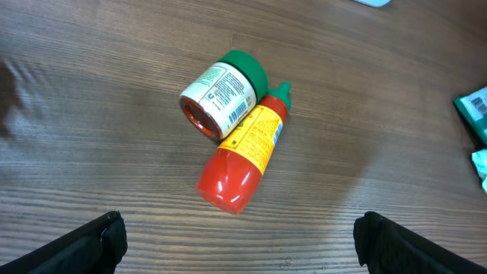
Measuring in pixels up from the bottom edge of the photo, is the green lid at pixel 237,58 at a lesser height than the red sauce bottle at pixel 233,170?
No.
Counting pixel rows from the top of the image, which of the red sauce bottle at pixel 233,170 or the green lid has the lower row index?
The green lid.
